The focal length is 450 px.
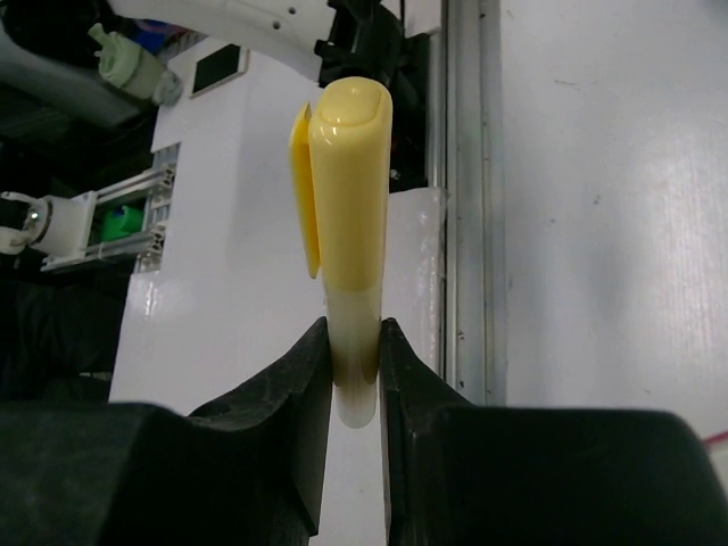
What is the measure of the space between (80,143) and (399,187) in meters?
2.884

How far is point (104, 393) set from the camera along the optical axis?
854 mm

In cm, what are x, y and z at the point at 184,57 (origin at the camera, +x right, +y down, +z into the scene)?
(-36.1, -40.6, 84.5)

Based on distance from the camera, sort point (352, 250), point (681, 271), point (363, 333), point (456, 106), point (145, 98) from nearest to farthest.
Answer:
point (352, 250) < point (363, 333) < point (681, 271) < point (456, 106) < point (145, 98)

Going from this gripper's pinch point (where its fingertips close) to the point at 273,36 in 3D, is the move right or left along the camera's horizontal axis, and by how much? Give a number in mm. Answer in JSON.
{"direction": "left", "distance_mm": 84}

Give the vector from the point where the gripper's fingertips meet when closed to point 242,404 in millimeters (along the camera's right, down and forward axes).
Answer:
(-17, 4, -71)

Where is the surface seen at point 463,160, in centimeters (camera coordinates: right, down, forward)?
(9.6, -11.7, 48.1)

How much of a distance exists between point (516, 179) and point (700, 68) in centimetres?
16.9

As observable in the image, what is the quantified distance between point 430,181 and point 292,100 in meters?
0.285

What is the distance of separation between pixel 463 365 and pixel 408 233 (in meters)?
0.150

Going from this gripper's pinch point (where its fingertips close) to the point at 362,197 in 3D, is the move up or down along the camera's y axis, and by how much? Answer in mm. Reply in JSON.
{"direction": "up", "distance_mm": 32}

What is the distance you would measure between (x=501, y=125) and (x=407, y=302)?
207 mm

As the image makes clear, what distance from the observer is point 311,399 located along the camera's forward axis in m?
0.081

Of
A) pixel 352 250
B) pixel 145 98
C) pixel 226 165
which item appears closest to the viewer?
pixel 352 250

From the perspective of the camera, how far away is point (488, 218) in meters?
0.453

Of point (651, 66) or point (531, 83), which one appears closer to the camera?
point (651, 66)

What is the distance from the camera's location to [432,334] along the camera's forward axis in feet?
1.448

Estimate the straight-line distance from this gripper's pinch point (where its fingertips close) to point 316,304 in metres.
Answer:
0.397

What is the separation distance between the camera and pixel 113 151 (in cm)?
258.5

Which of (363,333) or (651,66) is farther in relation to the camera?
(651,66)

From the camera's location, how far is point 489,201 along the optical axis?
17.98 inches

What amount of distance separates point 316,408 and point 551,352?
35.2 cm

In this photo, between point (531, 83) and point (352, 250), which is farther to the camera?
point (531, 83)

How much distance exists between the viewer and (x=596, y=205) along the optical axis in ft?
1.284

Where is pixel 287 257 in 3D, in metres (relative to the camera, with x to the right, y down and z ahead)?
(-0.113, -0.016, 0.584)

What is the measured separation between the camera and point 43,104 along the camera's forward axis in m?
2.398

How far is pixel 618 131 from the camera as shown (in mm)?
395
